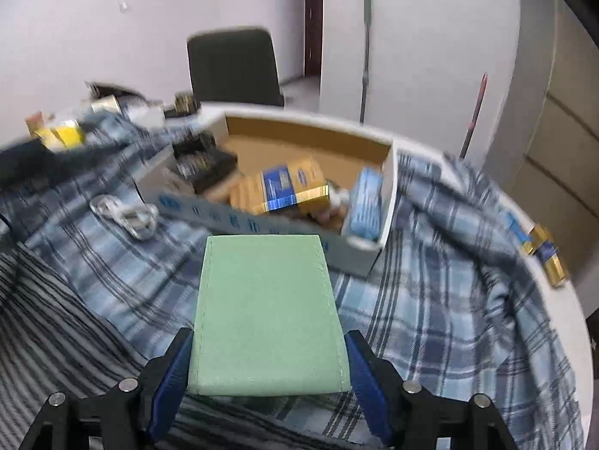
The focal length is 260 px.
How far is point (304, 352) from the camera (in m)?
0.110
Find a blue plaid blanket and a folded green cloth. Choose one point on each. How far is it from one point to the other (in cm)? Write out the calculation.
Blue plaid blanket: at (431, 313), depth ≈ 17.9 cm
Folded green cloth: at (268, 313), depth ≈ 12.3 cm
Gap across the image ≈ 13.2 cm
Depth gap = 17.9 - 12.3 = 5.6 cm
Distance = √(gap across the image² + depth gap²) = √(13.2² + 5.6²) = 14.3 cm
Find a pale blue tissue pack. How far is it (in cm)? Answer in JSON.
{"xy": [366, 205], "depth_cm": 18.6}
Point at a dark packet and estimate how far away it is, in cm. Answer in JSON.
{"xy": [207, 167], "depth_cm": 23.8}
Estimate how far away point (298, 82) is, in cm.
310.6
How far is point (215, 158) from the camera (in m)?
0.248
